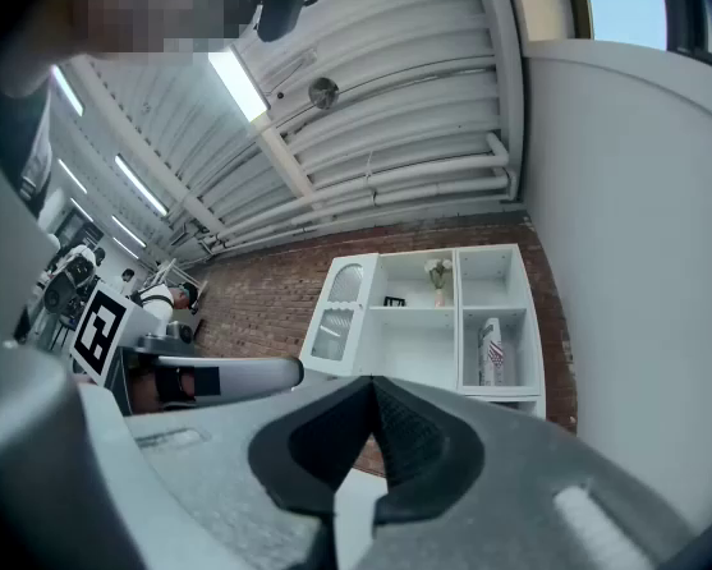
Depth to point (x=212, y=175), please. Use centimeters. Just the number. 236
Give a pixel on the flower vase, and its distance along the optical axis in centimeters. (x=440, y=272), 91cm
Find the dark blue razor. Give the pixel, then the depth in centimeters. dark blue razor not found
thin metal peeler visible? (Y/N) N
